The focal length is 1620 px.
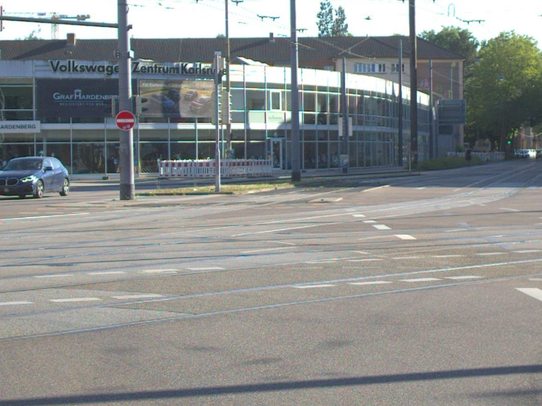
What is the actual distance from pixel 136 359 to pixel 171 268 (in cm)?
866

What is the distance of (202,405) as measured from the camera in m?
10.2

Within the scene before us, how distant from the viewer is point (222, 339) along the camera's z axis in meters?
13.4

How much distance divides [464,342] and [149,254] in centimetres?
1099

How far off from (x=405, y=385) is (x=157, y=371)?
1779 mm

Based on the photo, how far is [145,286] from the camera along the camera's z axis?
18.3m

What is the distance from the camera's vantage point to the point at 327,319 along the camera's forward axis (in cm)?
1489

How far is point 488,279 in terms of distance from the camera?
1871 centimetres

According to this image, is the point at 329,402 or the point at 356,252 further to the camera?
the point at 356,252

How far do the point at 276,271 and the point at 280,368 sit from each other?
8639 millimetres

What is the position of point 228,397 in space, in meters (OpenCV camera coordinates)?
(-0.27, 1.24, 10.41)

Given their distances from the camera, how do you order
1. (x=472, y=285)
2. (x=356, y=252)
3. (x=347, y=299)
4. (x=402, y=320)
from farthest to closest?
(x=356, y=252) → (x=472, y=285) → (x=347, y=299) → (x=402, y=320)

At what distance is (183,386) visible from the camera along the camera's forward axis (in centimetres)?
1075

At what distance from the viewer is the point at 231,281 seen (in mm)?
18827

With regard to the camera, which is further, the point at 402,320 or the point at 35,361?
the point at 402,320

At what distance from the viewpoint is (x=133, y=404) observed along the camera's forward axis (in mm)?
10085

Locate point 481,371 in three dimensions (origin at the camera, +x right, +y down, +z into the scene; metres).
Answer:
(1.53, 1.21, 11.78)

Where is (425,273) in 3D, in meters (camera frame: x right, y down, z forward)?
(1.89, 0.86, 19.92)

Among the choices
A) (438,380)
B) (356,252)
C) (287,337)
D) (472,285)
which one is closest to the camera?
(438,380)

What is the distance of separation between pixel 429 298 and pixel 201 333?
11.7 feet

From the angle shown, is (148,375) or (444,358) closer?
(148,375)

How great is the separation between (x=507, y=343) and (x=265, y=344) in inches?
78.3

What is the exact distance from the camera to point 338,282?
1883cm
